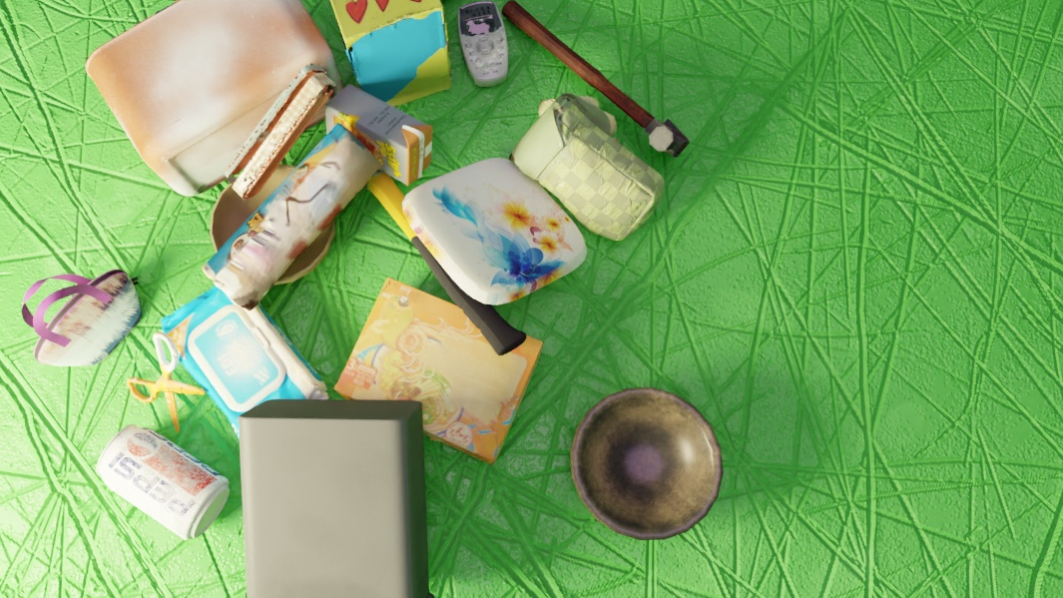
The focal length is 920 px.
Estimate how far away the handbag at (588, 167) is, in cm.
109.7
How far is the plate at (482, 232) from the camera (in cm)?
107.1
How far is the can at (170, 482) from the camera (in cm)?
104.0
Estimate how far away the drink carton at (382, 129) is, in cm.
108.7
